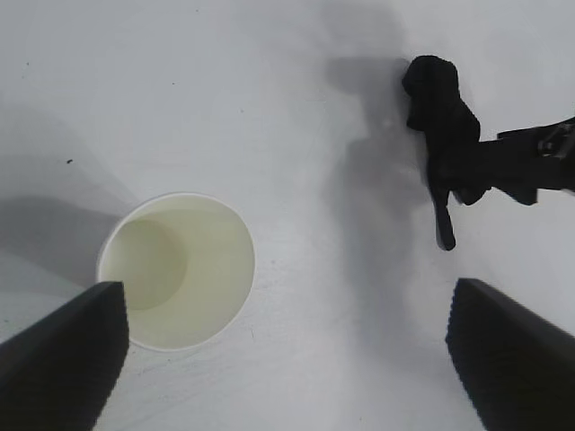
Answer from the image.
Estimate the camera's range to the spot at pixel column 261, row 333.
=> Its depth is about 29.6 centimetres.
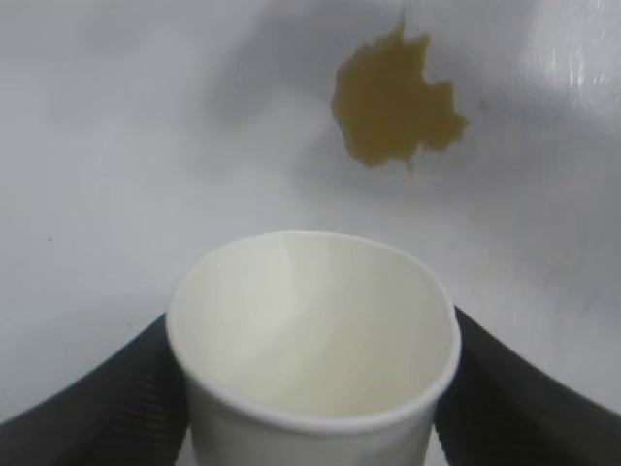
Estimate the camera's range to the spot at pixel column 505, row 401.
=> Its depth is about 7.9 centimetres.
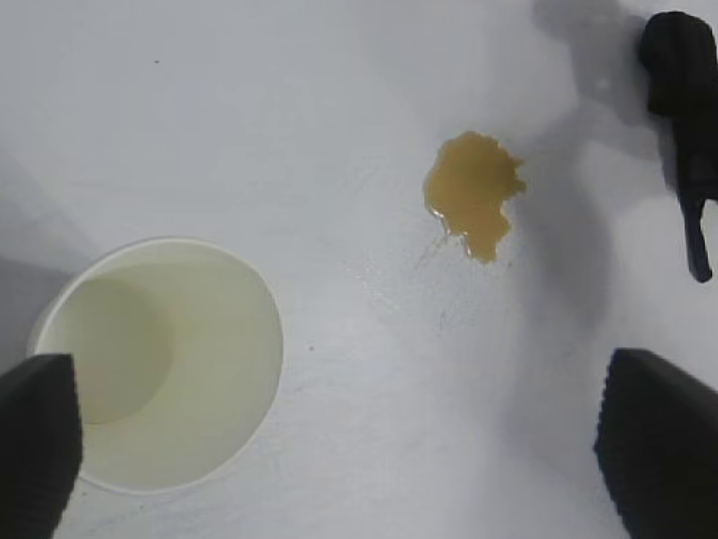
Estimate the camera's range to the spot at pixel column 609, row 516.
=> Its depth is about 39.3 centimetres.
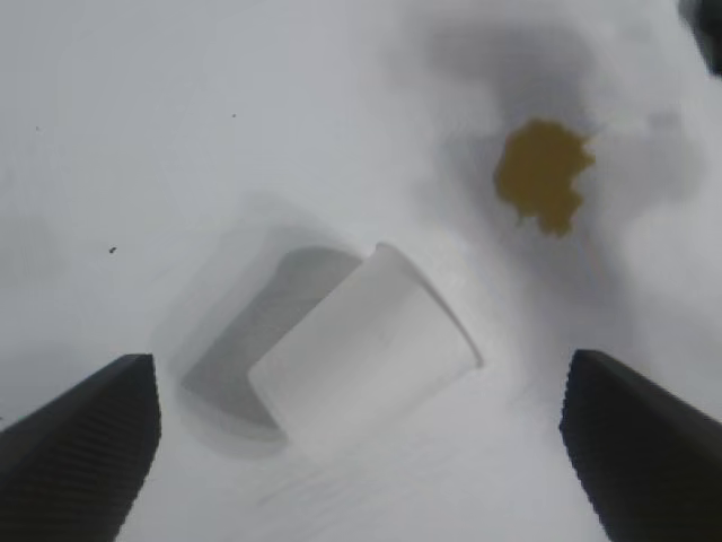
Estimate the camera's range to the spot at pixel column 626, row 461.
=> Its depth is about 10.0 centimetres.
